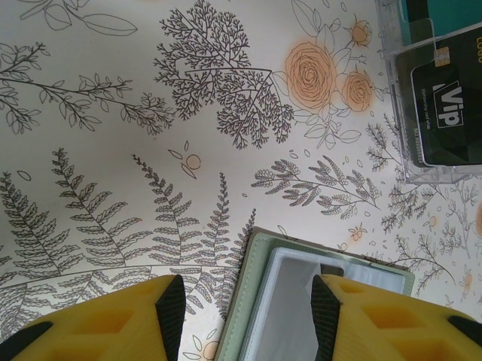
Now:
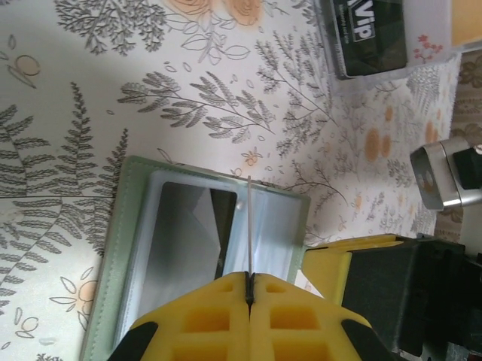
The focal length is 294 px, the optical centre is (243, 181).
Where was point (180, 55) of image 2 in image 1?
[302, 143]
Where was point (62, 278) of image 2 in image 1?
[193, 336]
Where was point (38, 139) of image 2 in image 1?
[192, 218]
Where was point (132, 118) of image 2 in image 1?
[260, 199]
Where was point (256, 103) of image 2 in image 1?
[364, 181]
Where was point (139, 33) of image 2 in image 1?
[272, 129]
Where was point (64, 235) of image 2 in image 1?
[199, 299]
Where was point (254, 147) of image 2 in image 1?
[360, 222]
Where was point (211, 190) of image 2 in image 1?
[321, 266]
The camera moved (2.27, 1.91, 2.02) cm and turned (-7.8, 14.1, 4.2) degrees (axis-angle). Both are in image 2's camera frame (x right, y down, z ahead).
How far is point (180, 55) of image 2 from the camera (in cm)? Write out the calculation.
In image 1: (302, 143)
Lens distortion: small
Corrected for the turn = (302, 143) rotated by (7.8, -14.1, -4.2) degrees = (225, 101)
Disparity in y = 101 - 55 = 46 px
Pixels from centre = 101 - 181 = -80 px
Depth = (focal length · move down - pixels from centre · move ahead) / disparity = (294 · 1.91 - (-80) · 2.02) / 46 = (561.54 - (-161.6)) / 46 = 723.14 / 46 = 15.7 cm
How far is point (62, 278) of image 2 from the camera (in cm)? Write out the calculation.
In image 1: (193, 336)
Lens distortion: small
Corrected for the turn = (193, 336) rotated by (7.8, -14.1, -4.2) degrees = (130, 302)
Disparity in x = 130 - 62 = 68 px
Pixels from centre = 130 - 243 = -113 px
Depth = (focal length · move right - pixels from centre · move ahead) / disparity = (294 · 2.27 - (-113) · 2.02) / 68 = (667.38 - (-228.26)) / 68 = 895.64 / 68 = 13.2 cm
